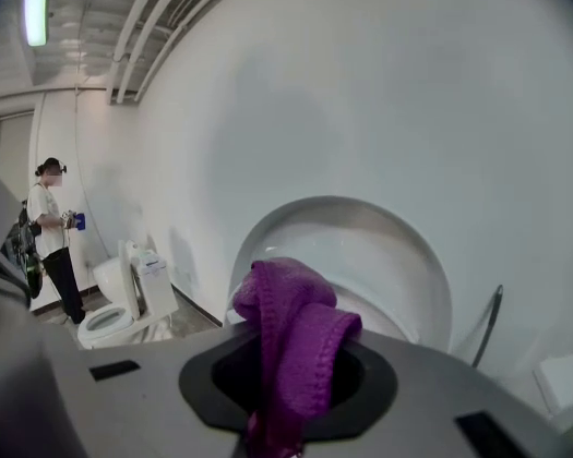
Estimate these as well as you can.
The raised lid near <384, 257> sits 20.7 centimeters from the camera.
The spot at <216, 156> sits 83.9 centimeters from the camera.
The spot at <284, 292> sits 9.0 centimeters from the camera.
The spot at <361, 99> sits 41.7 centimeters from the camera.
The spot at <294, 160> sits 59.3 centimeters from the camera.
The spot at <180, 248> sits 133.8 centimeters from the camera.
